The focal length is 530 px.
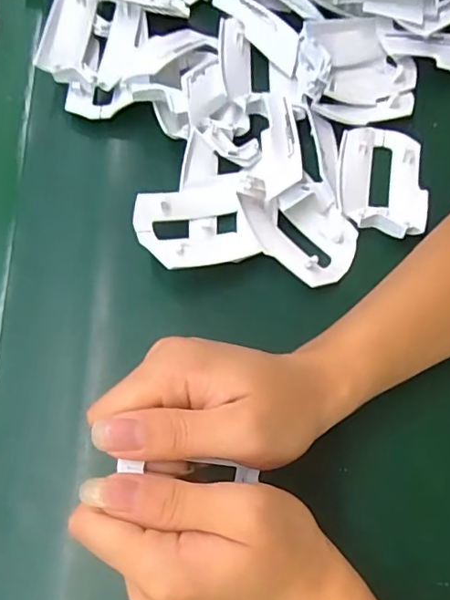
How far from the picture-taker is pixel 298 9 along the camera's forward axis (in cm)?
42.4

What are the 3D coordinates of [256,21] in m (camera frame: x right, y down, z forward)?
(0.021, -0.174, 0.417)

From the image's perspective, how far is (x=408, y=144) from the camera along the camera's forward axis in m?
0.388

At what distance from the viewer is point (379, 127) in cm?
39.7

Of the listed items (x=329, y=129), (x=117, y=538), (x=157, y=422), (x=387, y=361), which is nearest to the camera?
(x=117, y=538)

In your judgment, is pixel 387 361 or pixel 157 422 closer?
pixel 157 422

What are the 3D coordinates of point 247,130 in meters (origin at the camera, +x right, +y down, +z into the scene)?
(0.015, -0.100, 0.384)

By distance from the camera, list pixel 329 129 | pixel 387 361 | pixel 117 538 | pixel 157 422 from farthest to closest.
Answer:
pixel 329 129, pixel 387 361, pixel 157 422, pixel 117 538

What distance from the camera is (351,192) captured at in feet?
1.209

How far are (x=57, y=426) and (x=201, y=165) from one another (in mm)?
187

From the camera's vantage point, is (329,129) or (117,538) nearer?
(117,538)

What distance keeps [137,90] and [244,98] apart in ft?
0.224

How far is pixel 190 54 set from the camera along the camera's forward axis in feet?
1.357

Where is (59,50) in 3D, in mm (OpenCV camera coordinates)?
(-107, -151, 402)

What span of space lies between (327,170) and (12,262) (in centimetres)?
21.1

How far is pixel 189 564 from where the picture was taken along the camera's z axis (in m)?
0.187

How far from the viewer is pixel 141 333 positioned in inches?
13.06

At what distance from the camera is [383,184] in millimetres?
399

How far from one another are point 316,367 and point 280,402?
0.128ft

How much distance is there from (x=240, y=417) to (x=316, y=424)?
44 mm

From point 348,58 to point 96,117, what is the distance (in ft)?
0.578

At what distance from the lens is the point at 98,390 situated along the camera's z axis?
0.321 metres
